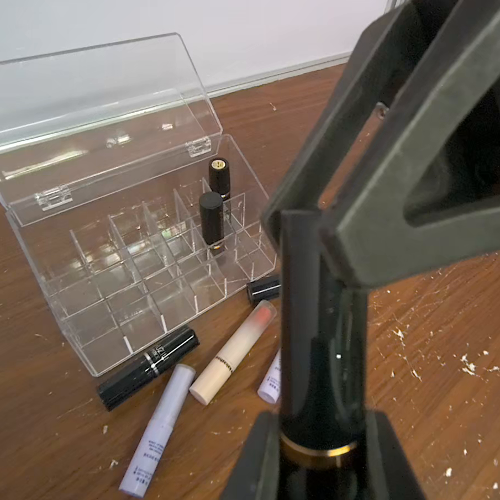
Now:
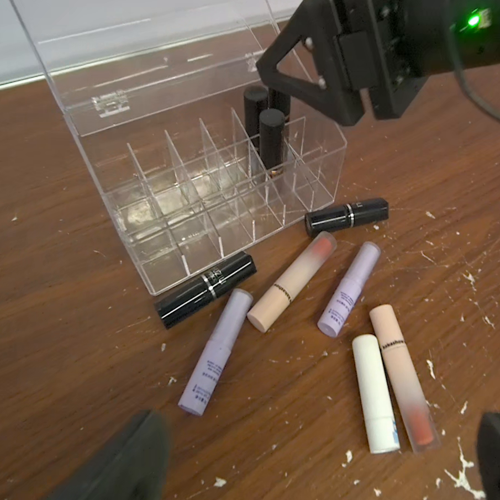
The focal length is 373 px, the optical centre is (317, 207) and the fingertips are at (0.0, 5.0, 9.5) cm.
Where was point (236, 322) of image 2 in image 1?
[178, 398]
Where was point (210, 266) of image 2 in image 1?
[153, 342]
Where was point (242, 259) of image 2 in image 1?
[184, 334]
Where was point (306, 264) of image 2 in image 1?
[247, 334]
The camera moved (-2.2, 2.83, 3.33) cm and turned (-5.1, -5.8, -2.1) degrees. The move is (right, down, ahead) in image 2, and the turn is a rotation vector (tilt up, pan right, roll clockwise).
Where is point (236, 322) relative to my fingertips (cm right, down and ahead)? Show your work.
In image 1: (178, 398)
Lens distortion: small, but non-square pixels can throw off triangulation
Depth by eye ≈ 26.8 cm
Right of the camera ≈ -5.8 cm
Down from the camera ≈ 7.7 cm
From the fingertips = (right, down, depth) − fingertips = (-5.8, 7.7, 26.8) − (0.0, 5.0, 9.5) = (-5.8, 2.7, 17.3) cm
Between the fingers? no
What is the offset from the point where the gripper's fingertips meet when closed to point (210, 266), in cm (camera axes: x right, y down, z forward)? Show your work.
In image 1: (153, 342)
Lens distortion: small, but non-square pixels can throw off triangulation
Depth by eye ≈ 30.6 cm
Right of the camera ≈ -8.7 cm
Down from the camera ≈ 4.5 cm
From the fingertips = (right, down, depth) − fingertips = (-8.7, 4.5, 30.6) − (0.0, 5.0, 9.5) = (-8.7, -0.5, 21.1) cm
Between the fingers? no
